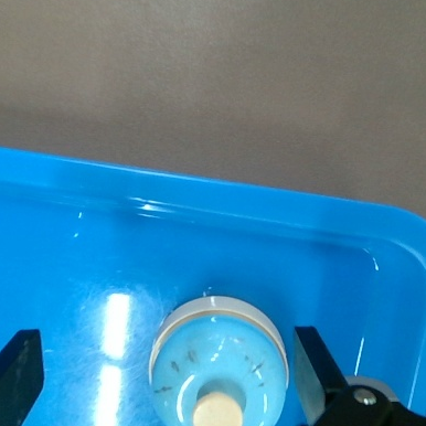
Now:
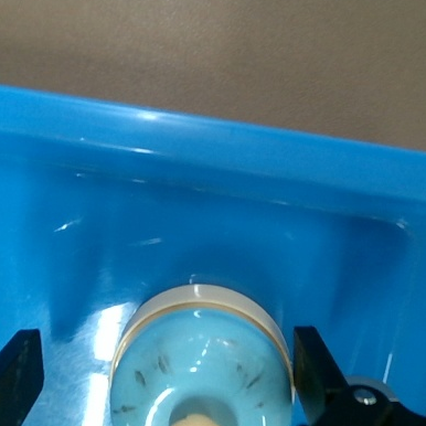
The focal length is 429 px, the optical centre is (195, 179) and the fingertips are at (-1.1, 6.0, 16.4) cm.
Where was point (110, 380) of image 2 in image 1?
[150, 369]
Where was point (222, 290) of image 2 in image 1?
[231, 300]
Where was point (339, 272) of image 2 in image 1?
[320, 285]
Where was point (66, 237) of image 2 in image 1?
[109, 262]
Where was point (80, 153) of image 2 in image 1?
[118, 203]
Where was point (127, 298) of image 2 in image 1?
[159, 306]
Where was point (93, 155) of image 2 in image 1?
[128, 204]
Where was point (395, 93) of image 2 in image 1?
[361, 150]
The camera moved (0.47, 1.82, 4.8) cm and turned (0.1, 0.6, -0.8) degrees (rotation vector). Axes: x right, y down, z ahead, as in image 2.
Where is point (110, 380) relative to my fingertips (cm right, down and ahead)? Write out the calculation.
Same point in image 1: (150, 369)
Lens distortion: small
Without the rotation = (150, 369) rotated by (-0.1, -0.6, 0.8) degrees = (143, 369)
Disparity in x = 143 - 110 = 33 px
Pixels from centre = 143 - 195 = -52 px
Depth = (focal length · move right - pixels from centre · move ahead) / disparity = (429 · 0.47 - (-52) · 4.8) / 33 = (201.63 - (-249.6)) / 33 = 451.23 / 33 = 13.7 cm
Right of the camera = (x - centre x) · depth / focal length = (110 - 195) · 13.7 / 429 = -2.7 cm
Down from the camera = (y - centre y) · depth / focal length = (380 - 179) · 13.7 / 429 = 6.4 cm
Offset = (right, down, depth) - fingertips = (-2.7, 6.4, 13.7) - (-1.1, 6.0, 16.4) = (-1.6, 0.4, -2.7) cm
Between the fingers? maybe
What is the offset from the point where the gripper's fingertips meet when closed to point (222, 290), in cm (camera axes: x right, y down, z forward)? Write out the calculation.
Same point in image 1: (231, 300)
Lens distortion: small, but the point shifts too little to triangulate reliably
Depth by eye ≈ 14.7 cm
Right of the camera = (x - centre x) · depth / focal length = (222 - 195) · 14.7 / 429 = 0.9 cm
Down from the camera = (y - centre y) · depth / focal length = (290 - 179) · 14.7 / 429 = 3.8 cm
Offset = (right, down, depth) - fingertips = (0.9, 3.8, 14.7) - (-1.1, 6.0, 16.4) = (2.0, -2.2, -1.7) cm
Between the fingers? no
